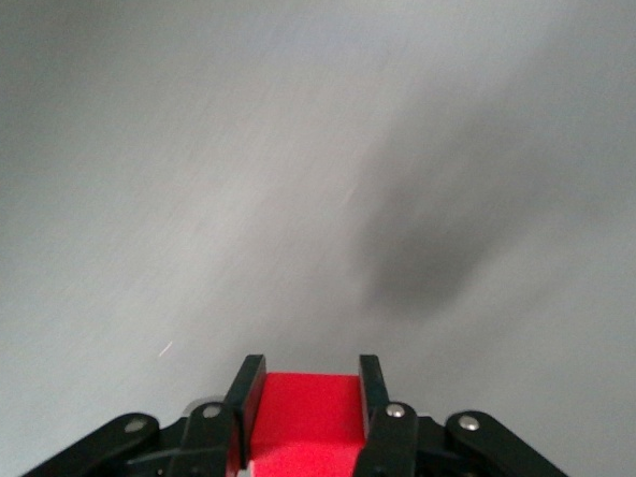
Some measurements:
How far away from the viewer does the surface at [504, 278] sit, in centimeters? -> about 21.3 centimeters
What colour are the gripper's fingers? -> Black
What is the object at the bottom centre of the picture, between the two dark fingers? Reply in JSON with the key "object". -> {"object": "red block"}
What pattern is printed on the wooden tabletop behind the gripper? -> The surface isn't patterned wood; it is a plain grey one.
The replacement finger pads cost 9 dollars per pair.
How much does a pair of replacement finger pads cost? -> 9 dollars
